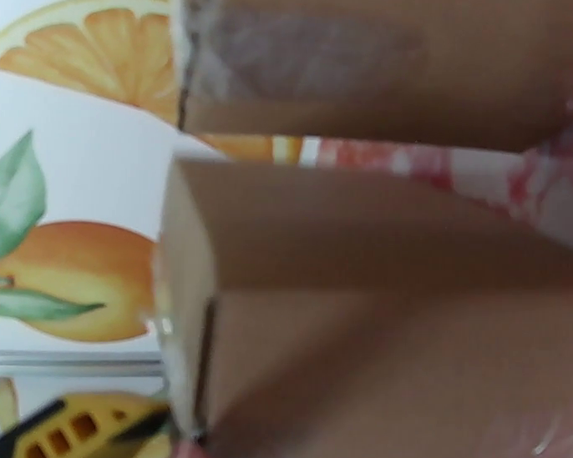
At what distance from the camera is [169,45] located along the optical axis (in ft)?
1.654

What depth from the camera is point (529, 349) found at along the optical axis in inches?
6.72

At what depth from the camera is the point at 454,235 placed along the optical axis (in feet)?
0.696

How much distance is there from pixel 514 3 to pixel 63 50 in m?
0.464

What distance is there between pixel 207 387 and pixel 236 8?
0.315ft

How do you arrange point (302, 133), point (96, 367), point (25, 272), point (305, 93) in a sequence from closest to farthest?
1. point (305, 93)
2. point (302, 133)
3. point (25, 272)
4. point (96, 367)

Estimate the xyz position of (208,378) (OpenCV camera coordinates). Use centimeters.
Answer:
(-2.0, 3.9, 14.1)

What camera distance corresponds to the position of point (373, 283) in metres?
0.152

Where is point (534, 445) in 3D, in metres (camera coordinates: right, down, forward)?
(0.103, 0.084, 0.192)

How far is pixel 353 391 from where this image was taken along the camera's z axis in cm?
15.4

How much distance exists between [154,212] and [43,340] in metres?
0.341

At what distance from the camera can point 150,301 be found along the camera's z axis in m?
0.783

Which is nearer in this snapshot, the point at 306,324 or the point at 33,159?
the point at 306,324

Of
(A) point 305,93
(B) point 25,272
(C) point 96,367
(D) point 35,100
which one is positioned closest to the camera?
(A) point 305,93

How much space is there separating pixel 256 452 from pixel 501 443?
9.7 cm

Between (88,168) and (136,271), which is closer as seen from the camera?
(88,168)

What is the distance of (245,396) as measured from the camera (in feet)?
0.476

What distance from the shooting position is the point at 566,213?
22.6 centimetres

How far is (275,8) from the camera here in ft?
0.410

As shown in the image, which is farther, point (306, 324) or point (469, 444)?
point (469, 444)

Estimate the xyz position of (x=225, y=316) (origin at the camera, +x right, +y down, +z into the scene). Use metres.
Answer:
(-0.015, 0.022, 0.137)

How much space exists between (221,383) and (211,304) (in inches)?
0.88

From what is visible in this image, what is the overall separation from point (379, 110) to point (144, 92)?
0.401 metres
